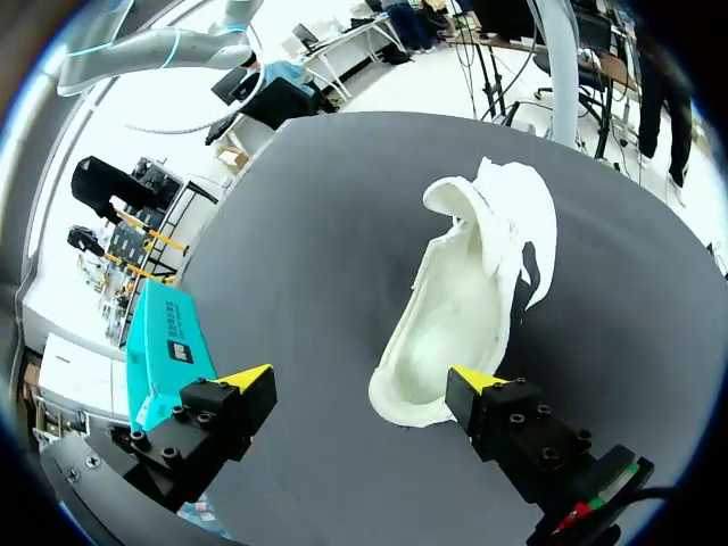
Question: How far into the scene is the spot at pixel 311,378, counting from the camera in cm? Answer in JSON.
Answer: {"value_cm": 29.5}

Question: How far into the scene is the spot at pixel 504,375, counting from the camera in cm? Answer in JSON.
Answer: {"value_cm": 19.1}

Question: How far into the scene is the spot at pixel 531,256, counting from the camera in cm? Answer in JSON.
Answer: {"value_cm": 21.8}

Question: How far into the scene is the spot at pixel 249,462, counting from the camera in cm? Answer in JSON.
Answer: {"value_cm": 28.3}

Question: How far into the scene is the spot at pixel 342,124, counting from the camera in cm? Answer in JSON.
Answer: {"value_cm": 51.5}

Question: How far into the scene is the spot at pixel 460,302, counting from the camera in cm? Answer in JSON.
Answer: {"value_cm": 17.9}

